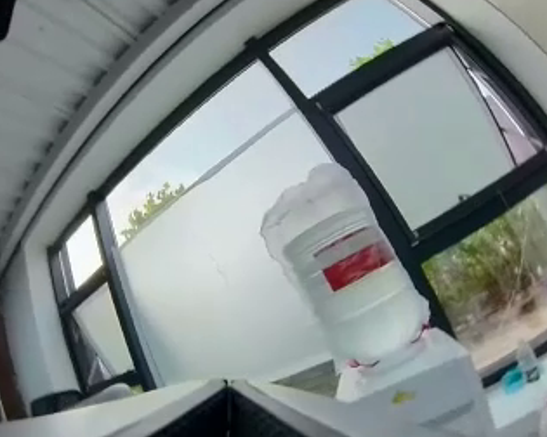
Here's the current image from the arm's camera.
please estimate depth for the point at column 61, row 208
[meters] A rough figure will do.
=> About 1.76 meters from the camera.
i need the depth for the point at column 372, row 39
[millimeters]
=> I'd estimate 1320 millimeters.
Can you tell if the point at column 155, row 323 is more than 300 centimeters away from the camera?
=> No.
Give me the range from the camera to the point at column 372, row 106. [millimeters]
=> I'd estimate 1257 millimeters.
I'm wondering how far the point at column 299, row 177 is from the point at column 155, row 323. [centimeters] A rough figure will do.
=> roughly 125 centimeters
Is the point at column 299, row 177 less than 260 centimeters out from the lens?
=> Yes.
